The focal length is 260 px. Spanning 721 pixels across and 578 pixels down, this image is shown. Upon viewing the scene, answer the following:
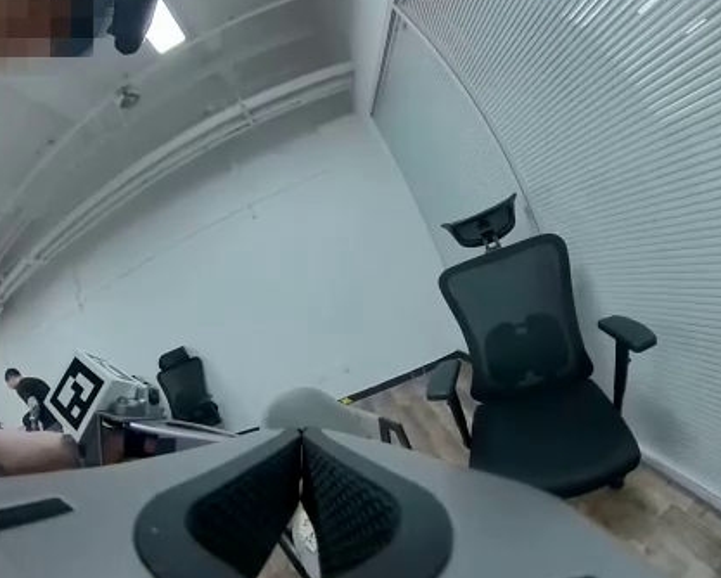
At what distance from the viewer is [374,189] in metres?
2.441

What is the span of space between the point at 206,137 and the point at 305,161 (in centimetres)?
95.9

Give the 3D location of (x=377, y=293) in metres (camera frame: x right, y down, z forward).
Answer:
(0.161, 0.040, 2.456)

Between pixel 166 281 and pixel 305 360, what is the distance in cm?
170.8

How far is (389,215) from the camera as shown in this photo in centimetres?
244.8

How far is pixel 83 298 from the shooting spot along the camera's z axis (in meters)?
2.180

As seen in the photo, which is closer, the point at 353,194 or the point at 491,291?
the point at 491,291

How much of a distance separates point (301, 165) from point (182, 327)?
6.802ft

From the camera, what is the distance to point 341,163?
2.430 metres

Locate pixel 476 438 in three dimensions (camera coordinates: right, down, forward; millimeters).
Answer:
(418, 504, 820)

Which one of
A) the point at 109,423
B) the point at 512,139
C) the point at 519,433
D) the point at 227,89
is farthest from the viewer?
the point at 227,89

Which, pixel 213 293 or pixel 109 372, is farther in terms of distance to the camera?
pixel 213 293

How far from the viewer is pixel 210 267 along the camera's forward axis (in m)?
2.335

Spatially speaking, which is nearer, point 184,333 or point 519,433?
point 519,433

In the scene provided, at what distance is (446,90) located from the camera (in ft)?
3.994

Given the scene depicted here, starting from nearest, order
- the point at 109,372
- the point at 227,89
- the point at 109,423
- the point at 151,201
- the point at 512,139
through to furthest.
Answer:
the point at 109,423, the point at 109,372, the point at 512,139, the point at 227,89, the point at 151,201

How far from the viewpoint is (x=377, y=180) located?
244.2 centimetres

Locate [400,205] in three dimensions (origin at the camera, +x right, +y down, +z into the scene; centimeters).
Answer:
(38.3, -78.3, 245.1)

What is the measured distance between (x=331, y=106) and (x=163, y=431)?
3.032 metres

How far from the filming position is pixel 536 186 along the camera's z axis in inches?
40.38

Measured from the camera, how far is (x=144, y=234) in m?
2.269

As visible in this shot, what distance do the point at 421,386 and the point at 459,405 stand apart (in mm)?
1540

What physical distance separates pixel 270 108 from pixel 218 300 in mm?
1886
